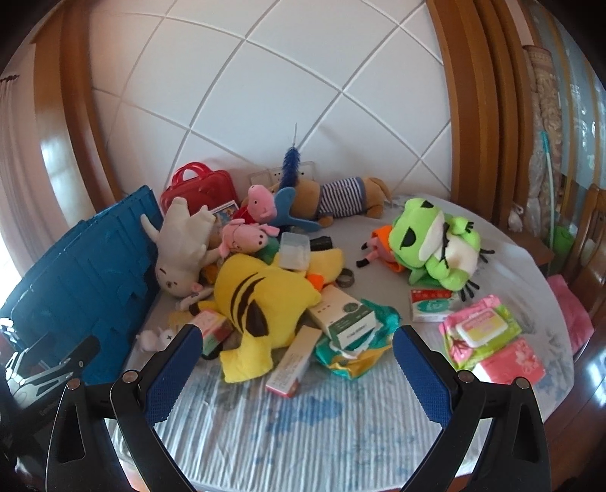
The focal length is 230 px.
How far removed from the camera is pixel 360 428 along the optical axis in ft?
0.863

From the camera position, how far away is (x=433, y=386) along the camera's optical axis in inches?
2.62

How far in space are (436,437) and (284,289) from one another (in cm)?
34.1

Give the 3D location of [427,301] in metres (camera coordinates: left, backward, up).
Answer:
(-0.249, -0.399, -0.083)

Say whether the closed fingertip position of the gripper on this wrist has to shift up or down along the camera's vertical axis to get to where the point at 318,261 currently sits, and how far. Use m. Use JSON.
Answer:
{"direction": "up", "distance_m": 0.031}

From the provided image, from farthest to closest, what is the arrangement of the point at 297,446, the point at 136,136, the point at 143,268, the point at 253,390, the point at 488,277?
the point at 136,136
the point at 143,268
the point at 488,277
the point at 253,390
the point at 297,446

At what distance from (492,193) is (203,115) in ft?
4.049

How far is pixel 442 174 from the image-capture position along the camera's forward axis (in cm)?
85.0

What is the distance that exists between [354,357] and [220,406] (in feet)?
0.791

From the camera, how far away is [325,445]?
0.828 ft

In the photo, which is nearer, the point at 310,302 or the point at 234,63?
the point at 310,302

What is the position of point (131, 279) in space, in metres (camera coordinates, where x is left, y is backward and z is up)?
(0.411, -0.466, -0.052)

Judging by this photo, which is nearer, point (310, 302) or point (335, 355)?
point (335, 355)

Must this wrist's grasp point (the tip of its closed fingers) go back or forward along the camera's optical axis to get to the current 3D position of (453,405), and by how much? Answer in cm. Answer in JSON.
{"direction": "back", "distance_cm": 7.5}

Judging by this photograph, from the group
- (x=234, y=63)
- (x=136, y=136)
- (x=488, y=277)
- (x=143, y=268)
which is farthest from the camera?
(x=136, y=136)

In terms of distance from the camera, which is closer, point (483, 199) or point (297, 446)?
point (297, 446)

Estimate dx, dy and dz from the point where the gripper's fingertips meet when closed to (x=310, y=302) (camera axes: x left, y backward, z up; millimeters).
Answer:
(-19, -268, -39)

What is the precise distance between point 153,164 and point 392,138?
100.5cm

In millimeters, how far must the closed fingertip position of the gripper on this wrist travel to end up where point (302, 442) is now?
267

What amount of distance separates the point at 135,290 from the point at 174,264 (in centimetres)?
12.6

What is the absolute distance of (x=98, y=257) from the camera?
0.366 metres

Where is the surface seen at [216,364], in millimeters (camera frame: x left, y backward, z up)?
(160, -404, -207)

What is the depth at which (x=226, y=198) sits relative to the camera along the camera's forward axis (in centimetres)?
79.1

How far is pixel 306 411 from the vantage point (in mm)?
305

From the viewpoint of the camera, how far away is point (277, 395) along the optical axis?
1.105 feet

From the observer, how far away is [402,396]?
287mm

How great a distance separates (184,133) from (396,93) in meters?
0.844
